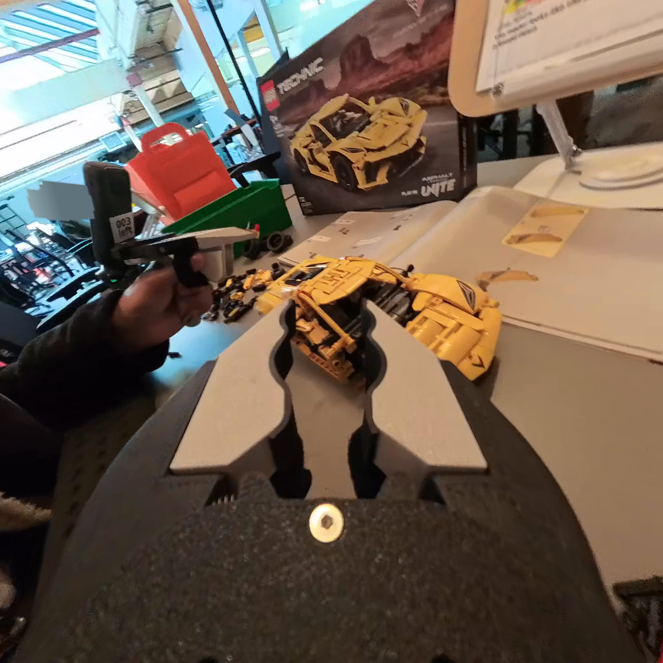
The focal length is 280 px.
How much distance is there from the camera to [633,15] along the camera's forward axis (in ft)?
0.713

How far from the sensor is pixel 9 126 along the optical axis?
4.326 m

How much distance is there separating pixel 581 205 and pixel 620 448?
279 millimetres

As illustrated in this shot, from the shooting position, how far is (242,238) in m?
0.322

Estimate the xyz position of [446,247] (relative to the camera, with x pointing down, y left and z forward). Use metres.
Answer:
(-0.092, -0.126, 0.306)

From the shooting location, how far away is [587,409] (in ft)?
0.555

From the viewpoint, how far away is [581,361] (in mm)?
191

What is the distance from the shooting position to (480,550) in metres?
0.046

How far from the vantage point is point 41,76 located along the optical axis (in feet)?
14.433

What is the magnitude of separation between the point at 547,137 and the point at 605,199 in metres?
1.302

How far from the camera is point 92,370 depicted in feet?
1.139

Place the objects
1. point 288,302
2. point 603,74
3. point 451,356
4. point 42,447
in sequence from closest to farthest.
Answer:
1. point 288,302
2. point 451,356
3. point 603,74
4. point 42,447

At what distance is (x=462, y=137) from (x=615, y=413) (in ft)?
1.321

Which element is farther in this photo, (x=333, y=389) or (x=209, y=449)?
(x=333, y=389)

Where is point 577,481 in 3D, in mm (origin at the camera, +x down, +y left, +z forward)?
(79, -130, 147)

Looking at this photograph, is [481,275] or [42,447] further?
[42,447]

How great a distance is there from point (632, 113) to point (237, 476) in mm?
3400

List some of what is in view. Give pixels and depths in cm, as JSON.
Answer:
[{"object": "green bin", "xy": [244, 211], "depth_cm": 60.8}, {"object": "car", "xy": [438, 312], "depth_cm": 22.1}]
